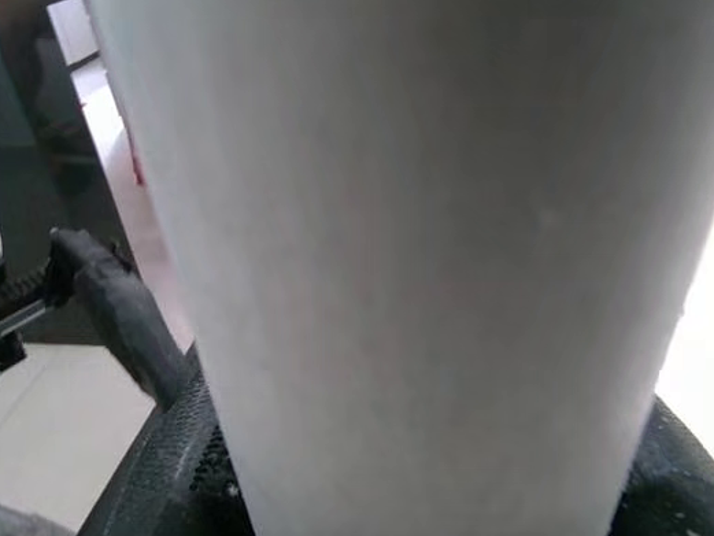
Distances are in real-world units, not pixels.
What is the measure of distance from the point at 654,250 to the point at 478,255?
1.5cm

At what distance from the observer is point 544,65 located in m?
0.037

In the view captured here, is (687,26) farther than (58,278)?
No

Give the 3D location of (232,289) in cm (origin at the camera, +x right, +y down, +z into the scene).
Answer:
(-1.1, 0.2, 4.8)

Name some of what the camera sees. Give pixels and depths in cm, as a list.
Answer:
- leg (422, 246): 4.3 cm

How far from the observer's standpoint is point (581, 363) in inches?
1.93

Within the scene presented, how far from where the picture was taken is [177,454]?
0.061 m

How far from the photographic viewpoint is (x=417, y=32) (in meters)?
0.036

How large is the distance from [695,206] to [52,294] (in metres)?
0.190

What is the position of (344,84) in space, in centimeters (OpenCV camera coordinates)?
(-0.1, -1.3, 3.8)

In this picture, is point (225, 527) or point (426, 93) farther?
point (225, 527)

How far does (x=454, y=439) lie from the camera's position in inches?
2.05

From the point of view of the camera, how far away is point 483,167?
0.040m

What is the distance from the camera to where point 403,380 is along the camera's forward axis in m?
0.049

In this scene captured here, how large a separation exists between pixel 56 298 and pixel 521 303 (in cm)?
18.0

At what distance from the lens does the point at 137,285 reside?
151 mm

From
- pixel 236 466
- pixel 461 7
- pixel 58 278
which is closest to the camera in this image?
pixel 461 7
